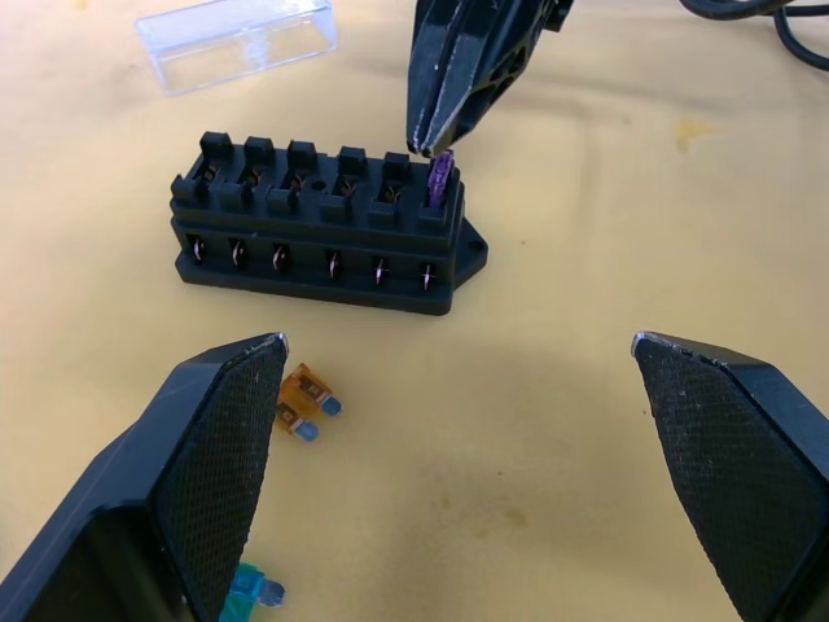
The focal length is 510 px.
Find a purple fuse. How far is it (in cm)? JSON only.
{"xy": [442, 179], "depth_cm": 15.5}
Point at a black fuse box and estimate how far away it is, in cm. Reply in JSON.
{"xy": [324, 233], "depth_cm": 16.0}
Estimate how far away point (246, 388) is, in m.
0.08
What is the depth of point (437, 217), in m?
0.15
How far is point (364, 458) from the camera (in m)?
0.14
